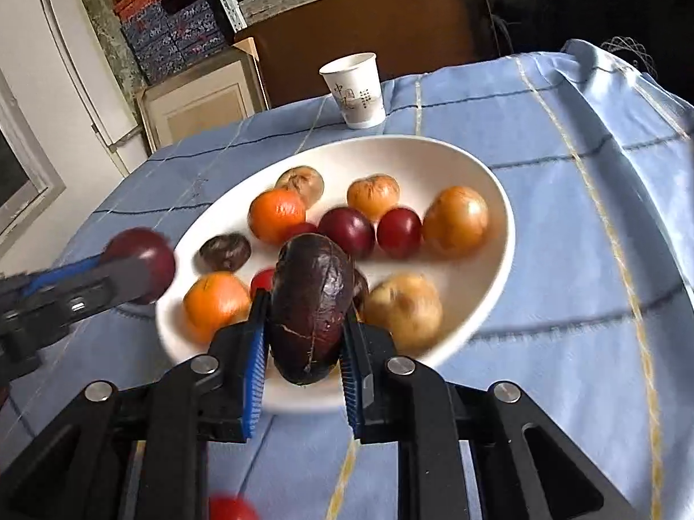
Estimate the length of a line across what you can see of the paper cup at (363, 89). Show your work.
Actual span ≈ 5.9 cm
Edges: (333, 97), (380, 86)
Span in the image = sqrt((380 - 333)^2 + (97 - 86)^2) = 48 px
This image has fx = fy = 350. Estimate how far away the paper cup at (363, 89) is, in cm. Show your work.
Depth = focal length * actual span / span in the image = 350 * 5.9 / 48 = 43.0 cm
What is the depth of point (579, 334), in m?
0.139
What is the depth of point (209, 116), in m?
1.395
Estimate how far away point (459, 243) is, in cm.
19.3
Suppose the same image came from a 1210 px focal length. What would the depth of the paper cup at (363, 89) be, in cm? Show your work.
Depth = focal length * actual span / span in the image = 1210 * 5.9 / 48 = 148.7 cm
